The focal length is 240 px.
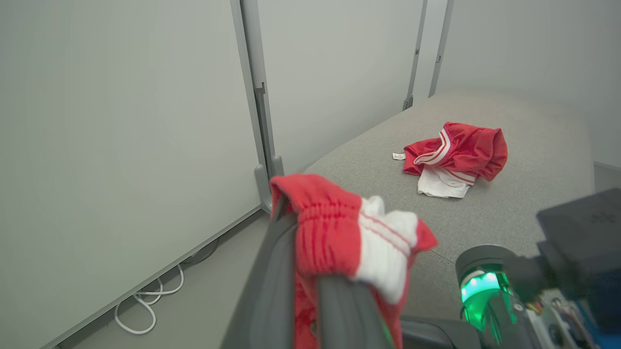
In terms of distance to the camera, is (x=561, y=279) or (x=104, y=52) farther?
(x=104, y=52)

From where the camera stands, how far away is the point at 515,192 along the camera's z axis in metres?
0.43

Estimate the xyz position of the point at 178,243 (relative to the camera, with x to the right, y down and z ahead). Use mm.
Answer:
(-383, 217, 673)

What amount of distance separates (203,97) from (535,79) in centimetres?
127.6

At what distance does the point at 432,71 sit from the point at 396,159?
3.332 feet

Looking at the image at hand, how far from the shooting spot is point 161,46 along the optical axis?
487 millimetres

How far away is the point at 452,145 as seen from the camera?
0.45 meters

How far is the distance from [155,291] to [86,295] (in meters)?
0.17

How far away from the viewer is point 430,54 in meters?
1.26

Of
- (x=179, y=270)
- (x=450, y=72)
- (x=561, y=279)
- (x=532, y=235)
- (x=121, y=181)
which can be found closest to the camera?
(x=561, y=279)

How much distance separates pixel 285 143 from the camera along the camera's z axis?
0.86 m

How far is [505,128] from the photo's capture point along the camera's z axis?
642 mm

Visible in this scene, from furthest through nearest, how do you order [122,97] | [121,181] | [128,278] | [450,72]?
[450,72] → [128,278] → [121,181] → [122,97]

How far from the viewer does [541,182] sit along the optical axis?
0.45m

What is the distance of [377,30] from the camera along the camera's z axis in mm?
1004

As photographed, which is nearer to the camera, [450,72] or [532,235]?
[532,235]

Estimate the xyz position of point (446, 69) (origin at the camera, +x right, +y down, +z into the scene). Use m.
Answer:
(0.709, -0.523, 1.226)

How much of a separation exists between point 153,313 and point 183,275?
0.12 meters

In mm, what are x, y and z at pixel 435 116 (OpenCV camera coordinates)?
(399, -167, 751)

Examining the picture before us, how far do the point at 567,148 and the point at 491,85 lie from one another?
65.8 cm

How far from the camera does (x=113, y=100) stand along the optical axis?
0.46m

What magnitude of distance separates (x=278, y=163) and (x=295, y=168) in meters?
0.10

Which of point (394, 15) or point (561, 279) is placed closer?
point (561, 279)
